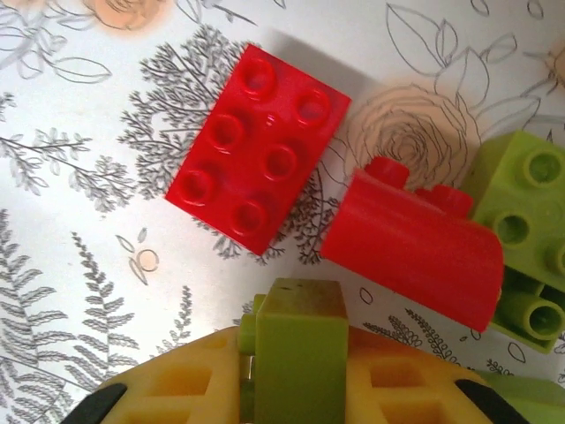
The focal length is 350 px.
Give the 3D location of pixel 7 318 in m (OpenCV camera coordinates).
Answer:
(-0.098, 0.038, 0.121)

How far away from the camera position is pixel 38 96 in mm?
117

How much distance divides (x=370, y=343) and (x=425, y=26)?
0.304ft

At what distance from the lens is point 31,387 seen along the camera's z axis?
0.12 metres

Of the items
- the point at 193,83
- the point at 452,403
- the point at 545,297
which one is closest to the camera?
the point at 452,403

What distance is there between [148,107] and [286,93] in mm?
52

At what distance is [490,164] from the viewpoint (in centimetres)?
8.9

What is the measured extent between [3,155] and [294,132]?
0.10m

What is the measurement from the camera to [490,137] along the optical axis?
0.10 m

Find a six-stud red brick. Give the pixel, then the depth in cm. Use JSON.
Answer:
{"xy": [257, 147], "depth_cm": 9.0}

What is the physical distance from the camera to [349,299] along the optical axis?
0.354ft

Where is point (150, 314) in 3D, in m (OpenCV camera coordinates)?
(-0.045, 0.035, 0.115)

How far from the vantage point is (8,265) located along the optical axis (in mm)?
120

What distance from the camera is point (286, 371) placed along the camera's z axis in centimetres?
7.0

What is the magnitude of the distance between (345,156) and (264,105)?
0.103ft

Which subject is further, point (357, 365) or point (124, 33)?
point (124, 33)

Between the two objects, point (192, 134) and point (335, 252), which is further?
point (192, 134)

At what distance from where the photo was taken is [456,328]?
10.5 centimetres
